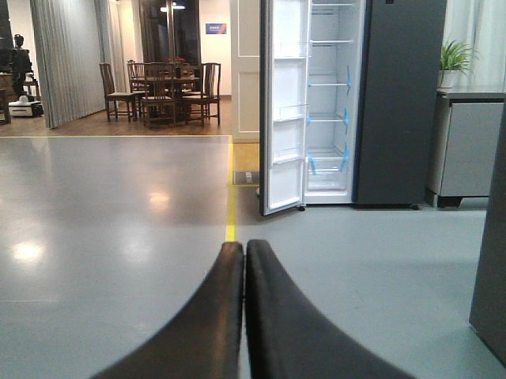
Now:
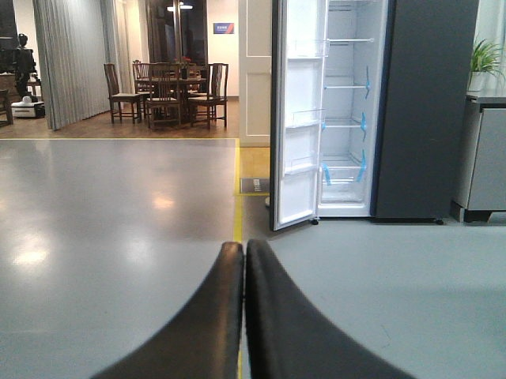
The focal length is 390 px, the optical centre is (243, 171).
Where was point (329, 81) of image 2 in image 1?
[313, 79]
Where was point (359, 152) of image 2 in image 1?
[342, 145]
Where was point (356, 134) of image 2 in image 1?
[339, 128]
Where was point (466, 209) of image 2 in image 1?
[439, 195]
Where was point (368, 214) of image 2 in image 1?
[351, 201]
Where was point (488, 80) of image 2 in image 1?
[459, 78]
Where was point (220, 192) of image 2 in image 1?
[214, 184]
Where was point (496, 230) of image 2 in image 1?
[465, 214]
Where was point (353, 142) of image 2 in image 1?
[336, 135]
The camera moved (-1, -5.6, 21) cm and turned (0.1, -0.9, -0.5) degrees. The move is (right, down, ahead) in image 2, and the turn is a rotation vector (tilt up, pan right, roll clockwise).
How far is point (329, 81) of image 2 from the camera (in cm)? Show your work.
In image 1: (313, 79)
Lens distortion: small
Without the rotation = (313, 79) rotated by (-0.1, 0.9, 0.5) degrees = (320, 80)
Disparity in x = 320 − 329 = -9 px, too small to triangulate
Depth by eye ≈ 276.5 cm
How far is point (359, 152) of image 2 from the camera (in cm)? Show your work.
In image 1: (342, 145)
Lens distortion: small
Without the rotation = (342, 145) rotated by (-0.1, 0.9, 0.5) degrees = (349, 146)
Disparity in x = 349 − 359 = -10 px
Pixels from centre = 349 − 243 = 106 px
Depth = (focal length × move right − pixels from centre × move ahead) / disparity = (390 × (-1) − 106 × 21) / (-10) = (-390 − 2226) / (-10) = -2616 / (-10) = 261.6 cm
